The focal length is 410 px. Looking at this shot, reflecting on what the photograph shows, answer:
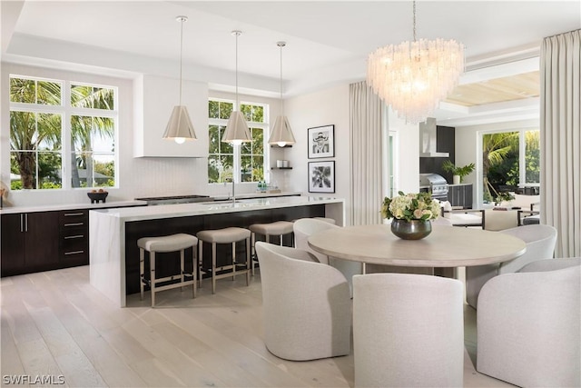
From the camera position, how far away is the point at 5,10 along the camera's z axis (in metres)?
3.44

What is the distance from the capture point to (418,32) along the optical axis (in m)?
4.36

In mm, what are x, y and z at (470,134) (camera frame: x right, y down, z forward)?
(5151, -1687, 11695)

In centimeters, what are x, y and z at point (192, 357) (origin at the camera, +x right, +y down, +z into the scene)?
(-63, 106, 265)

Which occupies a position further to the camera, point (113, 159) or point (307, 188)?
point (307, 188)

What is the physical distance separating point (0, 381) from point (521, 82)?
789 cm

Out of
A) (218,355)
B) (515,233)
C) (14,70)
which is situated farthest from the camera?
(14,70)

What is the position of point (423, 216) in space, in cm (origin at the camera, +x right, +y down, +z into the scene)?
(91, 16, 281)

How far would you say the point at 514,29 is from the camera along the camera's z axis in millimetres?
4227

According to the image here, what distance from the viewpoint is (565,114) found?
4.27 metres

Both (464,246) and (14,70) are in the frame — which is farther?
(14,70)

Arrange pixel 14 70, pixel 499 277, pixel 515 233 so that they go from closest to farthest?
pixel 499 277 < pixel 515 233 < pixel 14 70

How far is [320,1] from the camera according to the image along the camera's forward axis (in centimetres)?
363

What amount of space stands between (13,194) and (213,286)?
3246mm

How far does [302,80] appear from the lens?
7133 mm

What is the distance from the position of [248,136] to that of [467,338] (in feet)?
10.3

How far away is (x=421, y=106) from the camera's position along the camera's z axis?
3609mm

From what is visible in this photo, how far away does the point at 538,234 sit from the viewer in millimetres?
3316

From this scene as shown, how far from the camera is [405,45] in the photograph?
3426 mm

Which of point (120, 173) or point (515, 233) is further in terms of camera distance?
point (120, 173)

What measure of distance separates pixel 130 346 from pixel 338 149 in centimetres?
479

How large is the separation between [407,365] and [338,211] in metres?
3.58

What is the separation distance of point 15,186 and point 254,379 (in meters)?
4.69
